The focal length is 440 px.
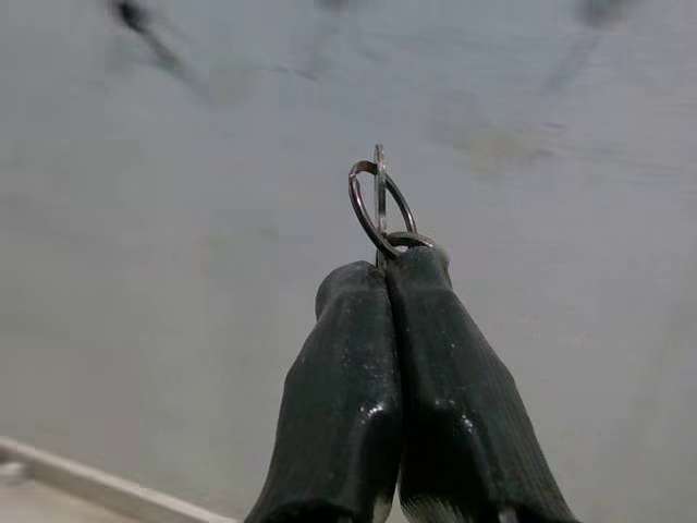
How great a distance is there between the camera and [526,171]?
44.0cm

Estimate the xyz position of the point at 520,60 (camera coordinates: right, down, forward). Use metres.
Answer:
(0.165, -0.189, 0.409)

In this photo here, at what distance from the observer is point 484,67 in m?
0.418

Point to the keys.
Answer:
(378, 201)

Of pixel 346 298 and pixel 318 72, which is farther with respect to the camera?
pixel 318 72

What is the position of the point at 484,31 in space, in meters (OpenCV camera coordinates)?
(0.131, -0.216, 0.408)

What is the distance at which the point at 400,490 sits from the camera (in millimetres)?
67

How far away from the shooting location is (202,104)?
19.56 inches

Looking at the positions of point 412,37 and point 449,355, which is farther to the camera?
point 412,37

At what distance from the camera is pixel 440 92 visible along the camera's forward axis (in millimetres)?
434

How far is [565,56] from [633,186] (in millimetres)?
142

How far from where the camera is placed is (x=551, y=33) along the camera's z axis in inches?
15.53

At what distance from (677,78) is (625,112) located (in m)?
0.045

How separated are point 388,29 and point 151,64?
272 mm

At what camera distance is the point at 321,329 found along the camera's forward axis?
0.069 metres

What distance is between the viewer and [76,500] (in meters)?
0.866

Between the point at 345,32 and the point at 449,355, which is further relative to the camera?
the point at 345,32

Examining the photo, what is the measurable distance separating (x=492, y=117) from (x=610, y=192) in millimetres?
138
